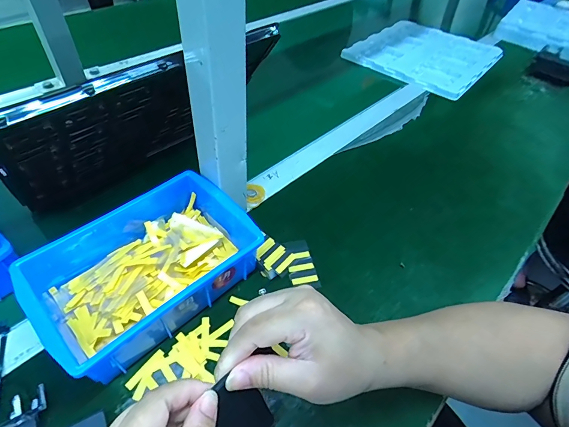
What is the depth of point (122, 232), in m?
0.322
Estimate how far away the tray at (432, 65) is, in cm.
79.0
